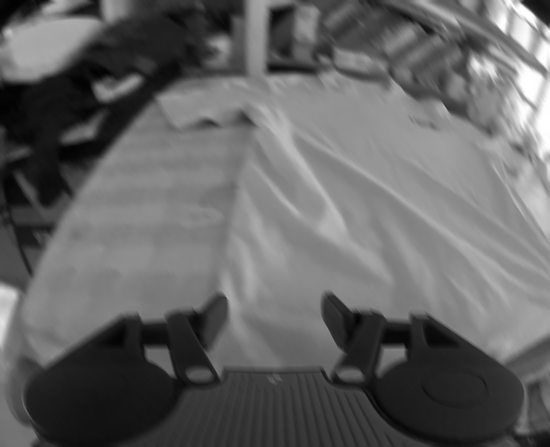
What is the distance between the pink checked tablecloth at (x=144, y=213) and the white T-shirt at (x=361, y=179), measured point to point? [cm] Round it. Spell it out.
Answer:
Twenty-three centimetres.
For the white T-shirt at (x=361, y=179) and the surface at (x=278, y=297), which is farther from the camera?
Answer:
The white T-shirt at (x=361, y=179).
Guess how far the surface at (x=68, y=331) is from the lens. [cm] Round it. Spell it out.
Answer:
Fifteen centimetres.
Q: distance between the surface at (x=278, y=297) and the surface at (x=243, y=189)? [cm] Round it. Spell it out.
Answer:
Twelve centimetres.
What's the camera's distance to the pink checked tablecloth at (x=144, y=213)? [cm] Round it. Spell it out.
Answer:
Twenty-three centimetres.
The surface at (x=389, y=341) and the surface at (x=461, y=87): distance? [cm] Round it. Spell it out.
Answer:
Eighty-one centimetres.
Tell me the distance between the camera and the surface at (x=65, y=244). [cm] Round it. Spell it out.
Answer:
Twenty centimetres.
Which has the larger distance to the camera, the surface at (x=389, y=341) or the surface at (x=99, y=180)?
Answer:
The surface at (x=99, y=180).
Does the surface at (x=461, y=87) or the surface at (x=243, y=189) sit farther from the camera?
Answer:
The surface at (x=461, y=87).
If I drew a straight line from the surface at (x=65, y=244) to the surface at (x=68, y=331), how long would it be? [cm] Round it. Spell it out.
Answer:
Ten centimetres.
